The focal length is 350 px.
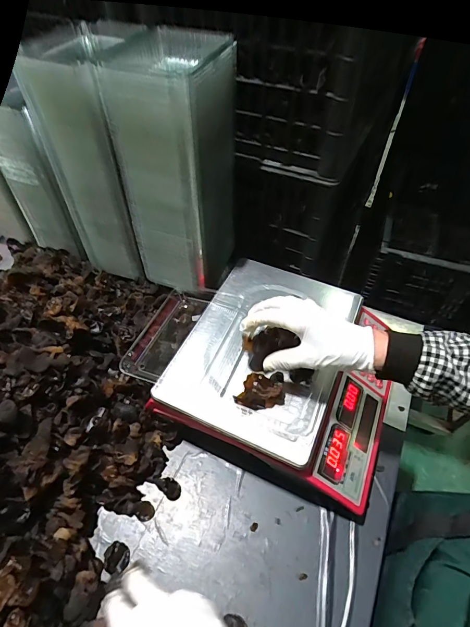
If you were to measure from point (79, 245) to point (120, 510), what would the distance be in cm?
49.4

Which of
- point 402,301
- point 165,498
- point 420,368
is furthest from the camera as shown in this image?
point 402,301

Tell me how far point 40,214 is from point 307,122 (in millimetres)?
509

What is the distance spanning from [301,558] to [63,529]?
0.292m

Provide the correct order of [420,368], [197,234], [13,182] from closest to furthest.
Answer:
[420,368] < [197,234] < [13,182]

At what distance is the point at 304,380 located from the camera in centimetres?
47.3

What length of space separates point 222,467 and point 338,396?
0.642 feet

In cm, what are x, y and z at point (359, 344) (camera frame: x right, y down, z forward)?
(13.8, 3.4, 38.9)

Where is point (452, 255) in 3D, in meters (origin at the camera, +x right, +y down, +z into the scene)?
(0.543, -0.145, 0.878)

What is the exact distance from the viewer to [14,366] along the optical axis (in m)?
0.451

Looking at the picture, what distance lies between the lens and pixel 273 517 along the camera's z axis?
46.8 cm

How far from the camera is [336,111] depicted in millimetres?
504

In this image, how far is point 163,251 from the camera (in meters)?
0.609

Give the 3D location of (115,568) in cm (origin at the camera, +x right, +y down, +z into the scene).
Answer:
(-14.6, 31.3, 43.2)

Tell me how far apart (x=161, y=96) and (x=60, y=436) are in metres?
0.427

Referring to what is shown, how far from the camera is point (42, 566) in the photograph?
1.258 ft

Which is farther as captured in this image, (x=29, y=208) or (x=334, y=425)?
(x=29, y=208)

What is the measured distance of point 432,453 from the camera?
1.258 meters

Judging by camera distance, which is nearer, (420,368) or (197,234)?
(420,368)

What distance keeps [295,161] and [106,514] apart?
595mm

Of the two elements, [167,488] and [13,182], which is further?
[13,182]

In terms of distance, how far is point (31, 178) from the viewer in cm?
59.9

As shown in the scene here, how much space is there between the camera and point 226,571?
1.416ft
